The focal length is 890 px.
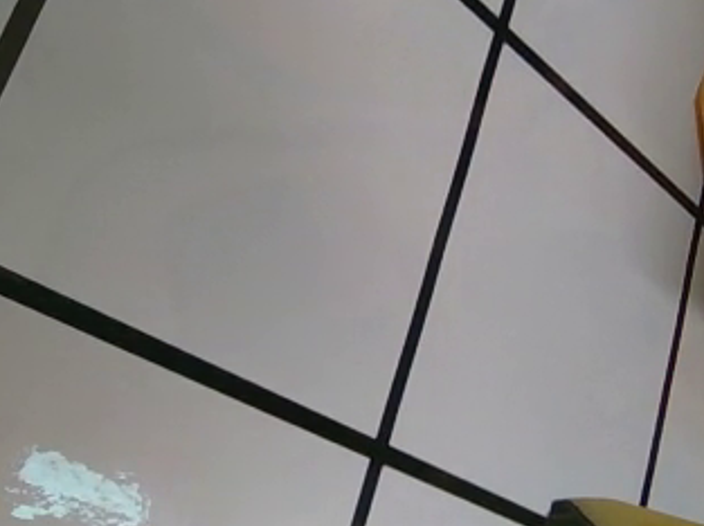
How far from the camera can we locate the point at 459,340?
197mm

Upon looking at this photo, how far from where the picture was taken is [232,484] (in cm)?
15.6

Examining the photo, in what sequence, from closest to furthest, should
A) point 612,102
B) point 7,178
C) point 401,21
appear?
point 7,178, point 401,21, point 612,102

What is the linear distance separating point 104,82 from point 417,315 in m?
0.083

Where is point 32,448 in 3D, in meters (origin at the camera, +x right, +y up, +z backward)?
(-0.048, -0.028, -0.130)

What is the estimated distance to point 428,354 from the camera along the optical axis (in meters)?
0.190

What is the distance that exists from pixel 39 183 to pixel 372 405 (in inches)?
3.20

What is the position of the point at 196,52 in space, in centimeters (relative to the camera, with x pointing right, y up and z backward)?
(-2.7, 3.6, -15.1)

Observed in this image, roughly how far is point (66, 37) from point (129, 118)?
16mm

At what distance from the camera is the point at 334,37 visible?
0.173 meters

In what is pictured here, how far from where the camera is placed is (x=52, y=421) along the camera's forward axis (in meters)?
0.133

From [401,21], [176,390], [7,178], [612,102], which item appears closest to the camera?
[7,178]

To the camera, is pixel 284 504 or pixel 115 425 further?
pixel 284 504

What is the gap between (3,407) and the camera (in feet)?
0.417

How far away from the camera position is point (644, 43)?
252 mm

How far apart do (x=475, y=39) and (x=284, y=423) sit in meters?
0.097

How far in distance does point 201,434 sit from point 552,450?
0.331 ft

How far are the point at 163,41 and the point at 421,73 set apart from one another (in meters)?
0.064

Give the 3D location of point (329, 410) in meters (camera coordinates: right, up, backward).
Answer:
(-0.005, -0.028, -0.171)

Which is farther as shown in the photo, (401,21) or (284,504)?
(401,21)

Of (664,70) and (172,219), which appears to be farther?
(664,70)

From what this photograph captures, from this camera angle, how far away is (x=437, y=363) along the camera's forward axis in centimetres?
19.3

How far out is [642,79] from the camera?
0.822 feet
